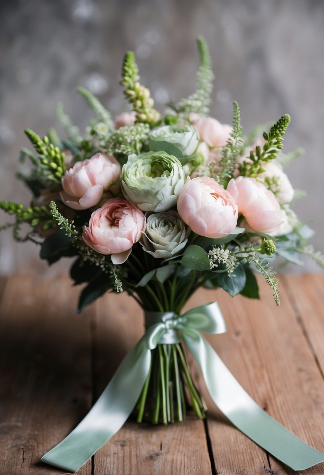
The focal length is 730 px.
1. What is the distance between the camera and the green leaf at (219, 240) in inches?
31 inches
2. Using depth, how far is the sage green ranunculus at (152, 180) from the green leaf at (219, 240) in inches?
4 inches
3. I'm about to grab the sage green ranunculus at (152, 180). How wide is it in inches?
3 inches
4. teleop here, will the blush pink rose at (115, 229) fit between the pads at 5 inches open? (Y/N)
Y
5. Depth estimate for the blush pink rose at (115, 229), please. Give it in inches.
30 inches
